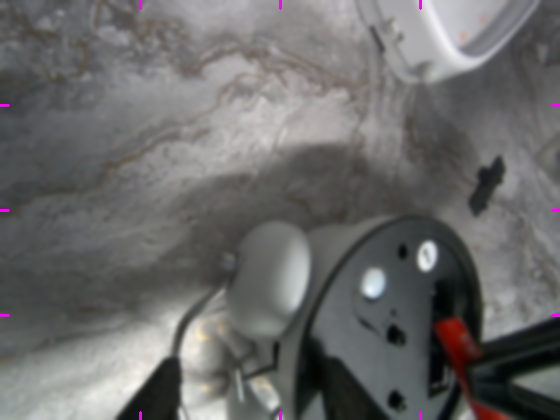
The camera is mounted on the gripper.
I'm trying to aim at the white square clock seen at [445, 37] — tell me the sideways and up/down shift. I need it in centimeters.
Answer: right 9.8 / up 10.7
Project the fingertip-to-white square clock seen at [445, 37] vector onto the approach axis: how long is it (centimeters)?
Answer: 9.9
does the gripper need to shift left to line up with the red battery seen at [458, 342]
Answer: No
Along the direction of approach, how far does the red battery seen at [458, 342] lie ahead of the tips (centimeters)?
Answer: 2.6
